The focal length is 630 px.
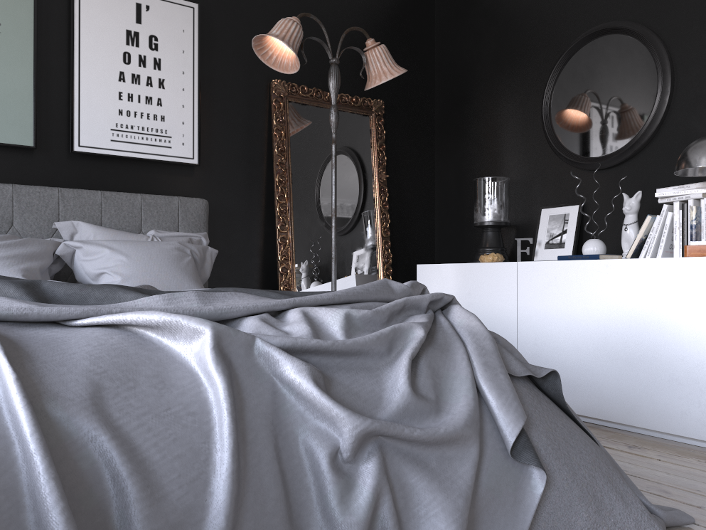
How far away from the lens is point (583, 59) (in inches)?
164

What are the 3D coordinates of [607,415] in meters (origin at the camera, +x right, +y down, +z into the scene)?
(1.32, 0.78, 3.27)

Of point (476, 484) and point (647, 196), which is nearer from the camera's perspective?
point (476, 484)

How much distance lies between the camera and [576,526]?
1671mm

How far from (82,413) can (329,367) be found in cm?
61

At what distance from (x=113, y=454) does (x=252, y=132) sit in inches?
138

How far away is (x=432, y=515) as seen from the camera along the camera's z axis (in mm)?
1441

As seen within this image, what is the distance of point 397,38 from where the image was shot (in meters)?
5.16

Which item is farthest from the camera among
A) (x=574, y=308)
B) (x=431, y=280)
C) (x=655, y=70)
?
(x=431, y=280)

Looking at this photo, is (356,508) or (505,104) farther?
(505,104)

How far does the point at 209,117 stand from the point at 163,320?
306 cm

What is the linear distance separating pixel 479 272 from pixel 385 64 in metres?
1.49

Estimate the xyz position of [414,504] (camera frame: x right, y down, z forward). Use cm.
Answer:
(14, 55, 145)

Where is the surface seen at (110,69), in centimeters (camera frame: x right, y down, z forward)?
(-147, -118, 383)

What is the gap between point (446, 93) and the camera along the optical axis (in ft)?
17.3

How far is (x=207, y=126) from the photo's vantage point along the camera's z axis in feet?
13.9

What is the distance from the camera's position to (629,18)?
393cm

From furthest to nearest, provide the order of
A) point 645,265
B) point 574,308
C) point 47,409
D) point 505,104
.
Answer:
point 505,104
point 574,308
point 645,265
point 47,409

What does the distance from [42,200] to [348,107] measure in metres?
2.29

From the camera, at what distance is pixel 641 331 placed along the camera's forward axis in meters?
3.13

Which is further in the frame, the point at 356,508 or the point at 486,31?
the point at 486,31

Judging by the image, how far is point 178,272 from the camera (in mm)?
3316

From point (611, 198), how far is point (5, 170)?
362cm
